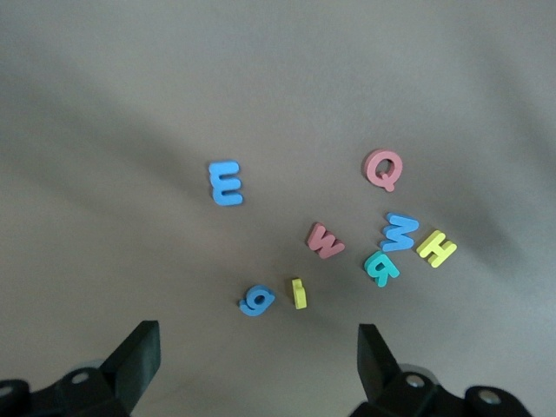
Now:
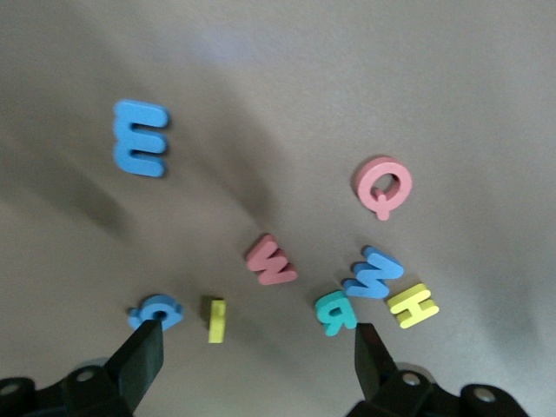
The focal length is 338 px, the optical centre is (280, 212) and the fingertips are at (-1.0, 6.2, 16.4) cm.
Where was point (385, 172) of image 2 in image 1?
[381, 159]
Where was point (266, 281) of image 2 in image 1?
[324, 255]
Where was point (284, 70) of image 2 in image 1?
[299, 118]
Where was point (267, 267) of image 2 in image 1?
[322, 245]
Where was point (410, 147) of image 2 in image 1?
[393, 138]
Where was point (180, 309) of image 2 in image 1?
[271, 292]
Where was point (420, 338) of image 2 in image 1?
[452, 274]
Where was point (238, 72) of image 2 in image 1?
[273, 127]
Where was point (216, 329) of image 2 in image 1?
[300, 296]
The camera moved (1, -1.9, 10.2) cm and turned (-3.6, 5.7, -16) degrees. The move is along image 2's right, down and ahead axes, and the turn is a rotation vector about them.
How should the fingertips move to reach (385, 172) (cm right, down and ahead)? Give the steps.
Match in image 1: (381, 159)
Lens distortion: small
Corrected for the turn = (381, 159) rotated by (3.6, -5.7, 16) degrees = (360, 164)
Parallax in x = 360 - 385 = -25 px
Pixels from centre = 360 - 280 = 80 px
Depth = (focal length · move right - pixels from centre · move ahead) / parallax = (338 · 1 - 80 · 10.2) / (-25) = (338 - 816) / (-25) = -478 / (-25) = 19.1 cm
Right of the camera = (x - centre x) · depth / focal length = (385 - 280) · 19.1 / 338 = 5.9 cm
Down from the camera = (y - centre y) · depth / focal length = (172 - 212) · 19.1 / 338 = -2.3 cm
From the fingertips = (right, down, depth) - fingertips = (5.9, -2.3, 19.1) - (-1.0, 6.2, 16.4) = (6.9, -8.5, 2.7) cm
Between the fingers? no
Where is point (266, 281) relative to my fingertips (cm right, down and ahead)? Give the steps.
Match in image 1: (324, 255)
Lens distortion: small
Corrected for the turn = (324, 255) rotated by (3.6, -5.7, 16) degrees = (280, 239)
Parallax in y = 239 - 281 = -42 px
Pixels from centre = 239 - 212 = 27 px
Depth = (focal length · move down - pixels from centre · move ahead) / parallax = (338 · (-1.9) - 27 · 10.2) / (-42) = (-642.2 - 275.4) / (-42) = -917.6 / (-42) = 21.8 cm
Right of the camera = (x - centre x) · depth / focal length = (266 - 280) · 21.8 / 338 = -0.9 cm
Down from the camera = (y - centre y) · depth / focal length = (281 - 212) · 21.8 / 338 = 4.5 cm
From the fingertips = (right, down, depth) - fingertips = (-0.9, 4.5, 21.8) - (-1.0, 6.2, 16.4) = (0.1, -1.7, 5.4) cm
Between the fingers? no
